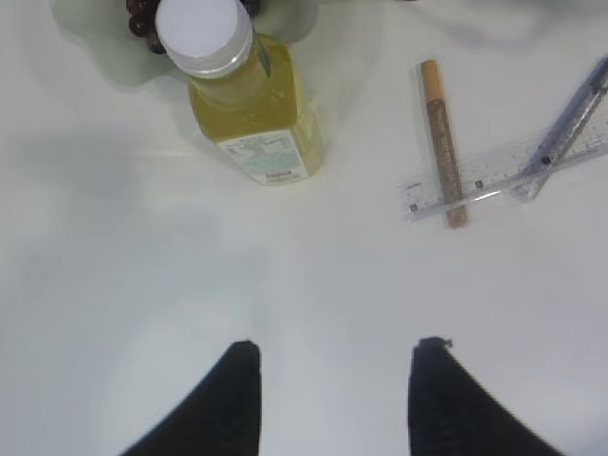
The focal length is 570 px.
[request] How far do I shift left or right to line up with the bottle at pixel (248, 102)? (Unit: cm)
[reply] Looks like 4.3 cm left.
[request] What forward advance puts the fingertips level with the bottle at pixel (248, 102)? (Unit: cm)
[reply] Roughly 20.2 cm.
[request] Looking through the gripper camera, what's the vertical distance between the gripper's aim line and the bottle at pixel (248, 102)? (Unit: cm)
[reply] Looks like 2.7 cm up.
